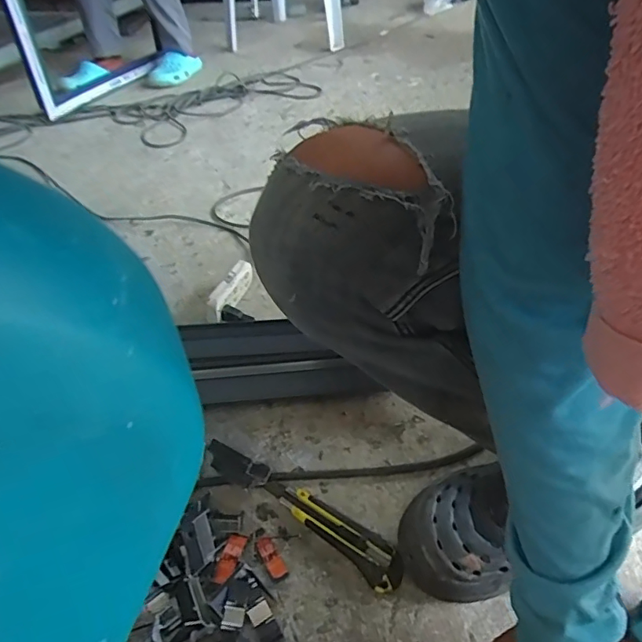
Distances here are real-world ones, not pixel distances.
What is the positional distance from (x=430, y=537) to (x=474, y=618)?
8.6 centimetres

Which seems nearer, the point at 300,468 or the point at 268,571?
the point at 268,571

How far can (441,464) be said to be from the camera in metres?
0.60

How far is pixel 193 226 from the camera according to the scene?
1.03m

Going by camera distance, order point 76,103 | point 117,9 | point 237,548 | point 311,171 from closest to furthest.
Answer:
1. point 311,171
2. point 237,548
3. point 76,103
4. point 117,9

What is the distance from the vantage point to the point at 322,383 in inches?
26.14

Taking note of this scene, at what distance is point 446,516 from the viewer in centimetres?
50.4

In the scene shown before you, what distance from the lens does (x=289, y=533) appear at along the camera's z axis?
0.55 meters

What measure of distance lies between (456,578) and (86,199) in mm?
1020

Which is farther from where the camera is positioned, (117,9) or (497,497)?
(117,9)

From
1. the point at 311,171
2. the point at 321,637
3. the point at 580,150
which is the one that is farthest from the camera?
the point at 321,637

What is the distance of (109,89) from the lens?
5.720ft

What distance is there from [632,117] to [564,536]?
0.898 feet

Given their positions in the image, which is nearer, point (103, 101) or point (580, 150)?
point (580, 150)

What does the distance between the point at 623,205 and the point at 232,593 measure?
48.7 cm

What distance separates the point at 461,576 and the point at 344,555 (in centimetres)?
12.1

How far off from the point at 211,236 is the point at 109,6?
1.77 m

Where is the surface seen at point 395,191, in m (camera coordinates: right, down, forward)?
(0.042, -0.074, 0.294)

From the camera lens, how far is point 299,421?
665mm

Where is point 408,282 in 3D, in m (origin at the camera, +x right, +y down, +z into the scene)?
(0.052, -0.023, 0.307)

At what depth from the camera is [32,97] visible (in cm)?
167.4

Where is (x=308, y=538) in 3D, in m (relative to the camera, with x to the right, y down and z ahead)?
(-0.013, 0.230, 0.549)

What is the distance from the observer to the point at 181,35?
6.126 ft
